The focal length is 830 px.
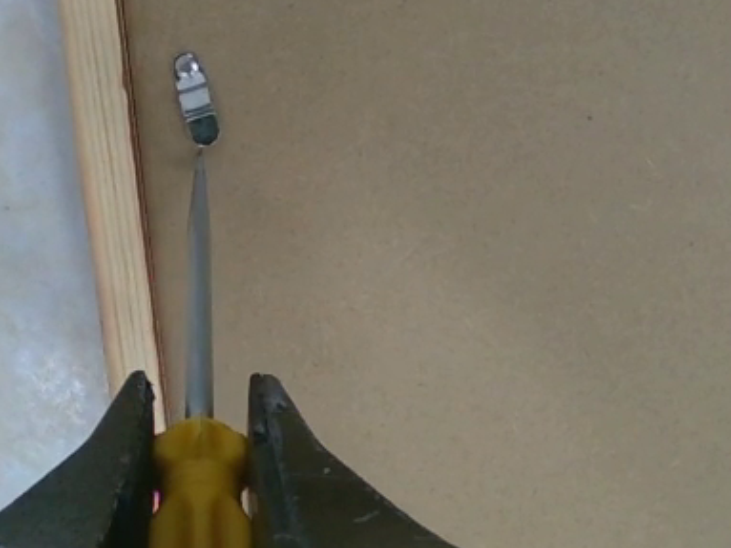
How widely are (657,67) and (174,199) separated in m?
0.124

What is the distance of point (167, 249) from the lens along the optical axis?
21.6 cm

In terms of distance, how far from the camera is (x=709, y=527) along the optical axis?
254mm

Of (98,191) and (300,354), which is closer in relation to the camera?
(98,191)

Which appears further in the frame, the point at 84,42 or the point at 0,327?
the point at 0,327

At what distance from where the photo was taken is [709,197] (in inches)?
9.04

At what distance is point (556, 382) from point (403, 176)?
7.1 centimetres

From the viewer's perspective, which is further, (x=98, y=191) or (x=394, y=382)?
(x=394, y=382)

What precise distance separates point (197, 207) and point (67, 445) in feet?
0.287

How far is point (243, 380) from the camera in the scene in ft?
0.739

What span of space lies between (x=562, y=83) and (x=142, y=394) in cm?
14.0

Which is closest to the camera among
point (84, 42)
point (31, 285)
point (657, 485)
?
point (84, 42)

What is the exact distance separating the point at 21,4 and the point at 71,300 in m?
0.080

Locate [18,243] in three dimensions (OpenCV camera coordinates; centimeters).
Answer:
(-9.7, -0.9, 21.6)

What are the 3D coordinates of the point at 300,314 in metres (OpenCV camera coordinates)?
(-0.019, 0.011, 0.224)

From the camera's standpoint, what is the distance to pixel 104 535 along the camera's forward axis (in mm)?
73

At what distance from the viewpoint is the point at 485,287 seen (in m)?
0.228

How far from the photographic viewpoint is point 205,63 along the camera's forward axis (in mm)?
205

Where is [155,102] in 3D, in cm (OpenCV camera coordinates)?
(-5.4, -4.4, 20.5)

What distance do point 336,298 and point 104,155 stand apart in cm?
7.2

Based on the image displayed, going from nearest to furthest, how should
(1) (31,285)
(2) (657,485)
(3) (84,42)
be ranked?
(3) (84,42)
(1) (31,285)
(2) (657,485)

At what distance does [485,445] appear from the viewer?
240 mm

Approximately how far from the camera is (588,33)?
216 mm
